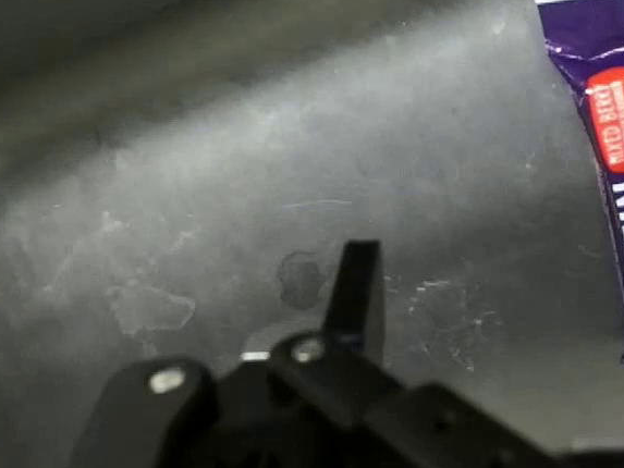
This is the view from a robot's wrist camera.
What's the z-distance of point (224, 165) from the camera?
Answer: 31.9 cm.
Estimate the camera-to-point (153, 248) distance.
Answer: 33.7 cm.
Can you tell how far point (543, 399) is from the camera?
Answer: 31.0 cm.
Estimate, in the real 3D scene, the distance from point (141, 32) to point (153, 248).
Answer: 8.7 cm.
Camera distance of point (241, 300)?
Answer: 33.3 cm.
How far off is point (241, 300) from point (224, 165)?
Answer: 5.6 cm.
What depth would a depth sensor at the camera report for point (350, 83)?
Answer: 29.7 cm.
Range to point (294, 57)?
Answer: 29.9 cm.
